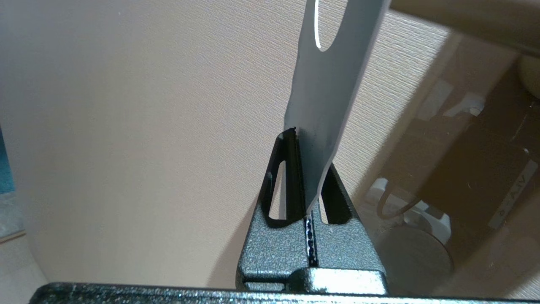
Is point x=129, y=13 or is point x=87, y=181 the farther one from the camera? point x=87, y=181
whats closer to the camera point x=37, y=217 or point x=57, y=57 point x=57, y=57
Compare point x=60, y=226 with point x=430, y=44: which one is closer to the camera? point x=430, y=44
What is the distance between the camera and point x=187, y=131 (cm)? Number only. 23.2
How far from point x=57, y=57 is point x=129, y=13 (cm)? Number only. 21.2
